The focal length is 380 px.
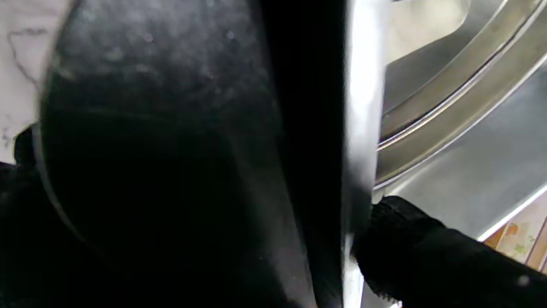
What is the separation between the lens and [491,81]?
0.643 feet

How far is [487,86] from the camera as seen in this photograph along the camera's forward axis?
0.643 ft

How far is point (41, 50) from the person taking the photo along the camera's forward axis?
0.455ft

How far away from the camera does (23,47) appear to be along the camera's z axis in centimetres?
13.4

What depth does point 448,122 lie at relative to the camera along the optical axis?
19.4 centimetres

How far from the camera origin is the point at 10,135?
0.457ft

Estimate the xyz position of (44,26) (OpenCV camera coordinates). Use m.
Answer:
(-0.075, -0.041, 0.136)

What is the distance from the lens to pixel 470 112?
194 millimetres

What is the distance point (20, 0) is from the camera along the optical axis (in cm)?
13.0

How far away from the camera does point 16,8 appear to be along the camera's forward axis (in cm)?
12.9
